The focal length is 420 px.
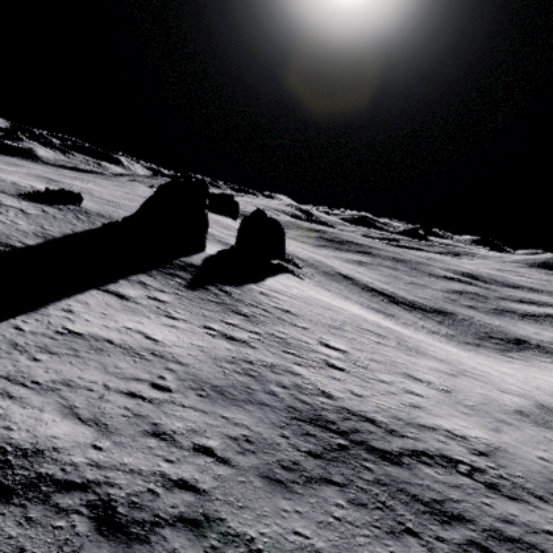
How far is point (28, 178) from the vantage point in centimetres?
5257

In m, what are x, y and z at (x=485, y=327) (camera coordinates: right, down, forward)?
(37.70, 9.43, 74.28)

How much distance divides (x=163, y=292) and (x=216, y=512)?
657 inches

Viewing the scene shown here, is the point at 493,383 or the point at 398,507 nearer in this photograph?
the point at 398,507

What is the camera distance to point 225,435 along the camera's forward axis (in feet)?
39.4

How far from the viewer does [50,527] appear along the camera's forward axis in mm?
7757

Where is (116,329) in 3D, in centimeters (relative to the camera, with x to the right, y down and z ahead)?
(-655, 228, 1741)

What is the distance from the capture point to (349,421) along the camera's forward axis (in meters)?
14.6

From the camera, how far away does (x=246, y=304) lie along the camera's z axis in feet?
86.4

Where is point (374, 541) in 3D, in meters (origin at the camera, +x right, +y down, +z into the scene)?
(2.31, 6.25, 9.37)

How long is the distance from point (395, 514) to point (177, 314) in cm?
1412

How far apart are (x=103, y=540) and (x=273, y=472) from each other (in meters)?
4.52

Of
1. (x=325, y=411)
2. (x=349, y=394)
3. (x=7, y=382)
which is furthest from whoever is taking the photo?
(x=349, y=394)

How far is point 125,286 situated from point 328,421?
1450 centimetres

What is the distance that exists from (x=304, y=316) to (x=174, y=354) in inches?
505

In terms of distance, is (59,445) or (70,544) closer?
(70,544)

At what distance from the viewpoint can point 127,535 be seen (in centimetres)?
798

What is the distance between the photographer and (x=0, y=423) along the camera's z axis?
33.8ft

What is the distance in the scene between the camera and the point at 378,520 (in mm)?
10078

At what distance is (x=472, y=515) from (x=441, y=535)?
167 centimetres

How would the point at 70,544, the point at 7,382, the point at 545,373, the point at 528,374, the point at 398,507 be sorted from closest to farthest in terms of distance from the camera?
the point at 70,544 → the point at 398,507 → the point at 7,382 → the point at 528,374 → the point at 545,373

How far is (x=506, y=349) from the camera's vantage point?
63.0 m
